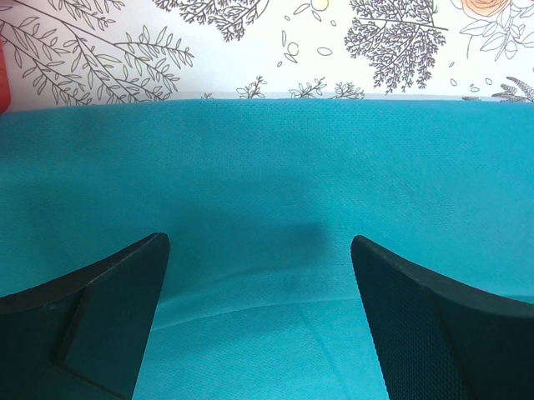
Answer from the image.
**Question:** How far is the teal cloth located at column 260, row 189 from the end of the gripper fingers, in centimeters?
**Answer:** I'd put it at 3 cm.

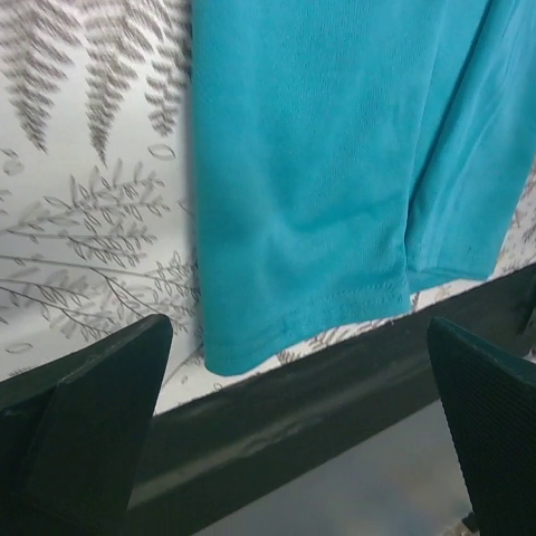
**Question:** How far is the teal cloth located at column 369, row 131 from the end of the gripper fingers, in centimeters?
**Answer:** I'd put it at 10 cm.

